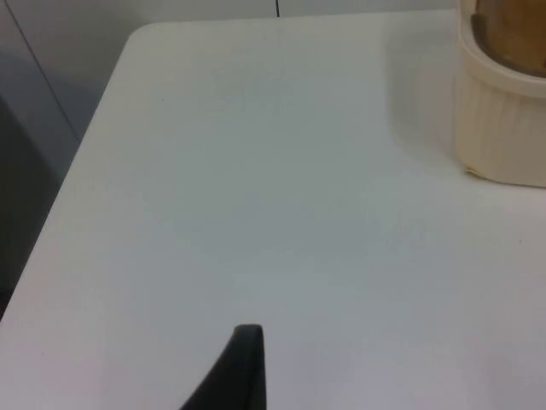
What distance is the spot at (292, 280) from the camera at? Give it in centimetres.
46.6
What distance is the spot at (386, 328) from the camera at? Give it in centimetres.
42.8
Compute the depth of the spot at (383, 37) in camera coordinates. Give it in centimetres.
70.9
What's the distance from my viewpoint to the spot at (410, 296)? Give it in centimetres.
44.5
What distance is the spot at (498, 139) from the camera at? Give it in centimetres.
47.7
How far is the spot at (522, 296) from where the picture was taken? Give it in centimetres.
43.7
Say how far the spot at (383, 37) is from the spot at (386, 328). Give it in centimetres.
43.7
